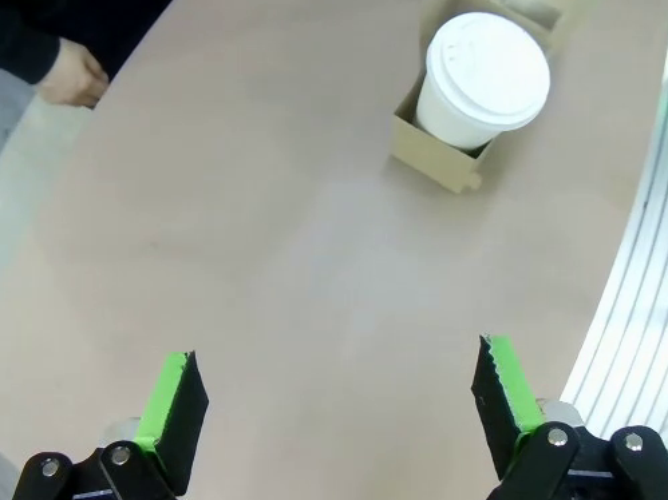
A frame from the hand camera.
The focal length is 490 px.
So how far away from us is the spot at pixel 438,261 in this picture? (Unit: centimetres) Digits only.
46.3

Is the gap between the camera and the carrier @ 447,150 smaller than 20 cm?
nope

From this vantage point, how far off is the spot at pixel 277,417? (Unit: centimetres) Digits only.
44.6

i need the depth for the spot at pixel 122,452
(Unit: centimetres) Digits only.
9.7

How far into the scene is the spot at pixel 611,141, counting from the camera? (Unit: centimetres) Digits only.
47.0

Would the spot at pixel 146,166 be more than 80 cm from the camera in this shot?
nope

